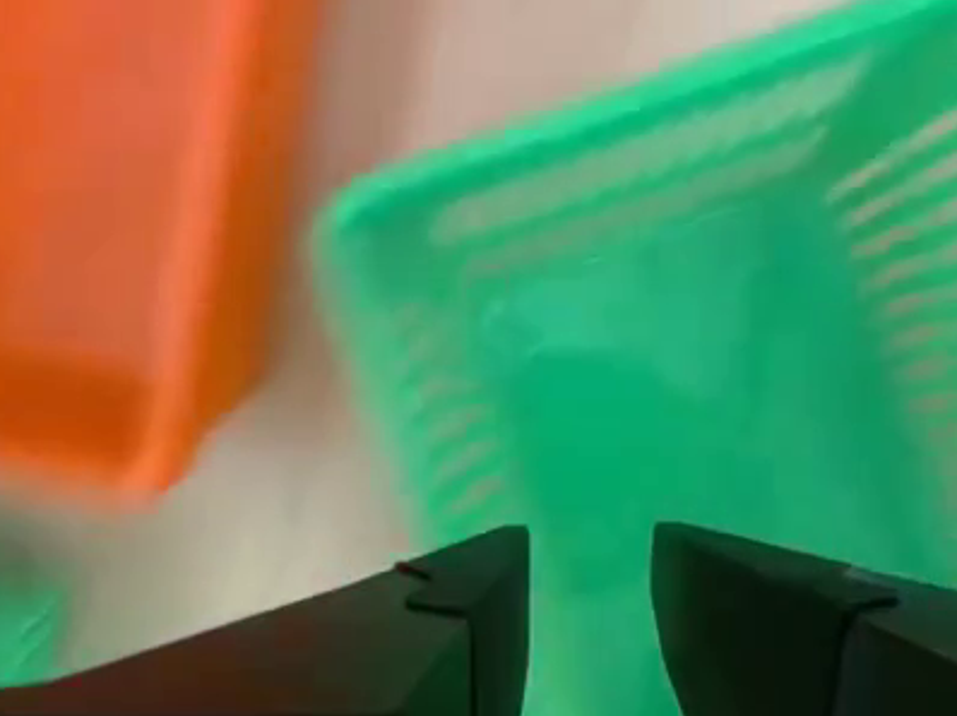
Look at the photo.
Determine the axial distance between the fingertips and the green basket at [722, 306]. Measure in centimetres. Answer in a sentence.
Ignoring sideways offset, the green basket at [722, 306] is ahead of the fingertips along the tool axis by 9.6 cm.

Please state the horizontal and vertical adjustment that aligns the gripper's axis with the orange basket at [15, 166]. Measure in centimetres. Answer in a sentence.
The in-plane displacement from the gripper axis to the orange basket at [15, 166] amounts to 13.1 cm to the left and 5.3 cm up.

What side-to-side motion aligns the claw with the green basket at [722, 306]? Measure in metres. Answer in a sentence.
To line the gripper up with the green basket at [722, 306], it needs to move 0.042 m to the right.

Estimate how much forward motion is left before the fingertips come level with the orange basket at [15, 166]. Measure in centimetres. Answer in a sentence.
Counting only the direction the gripper points, the orange basket at [15, 166] is ahead of the jaw tips by 10.1 cm.

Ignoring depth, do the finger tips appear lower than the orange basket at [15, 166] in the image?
Yes.

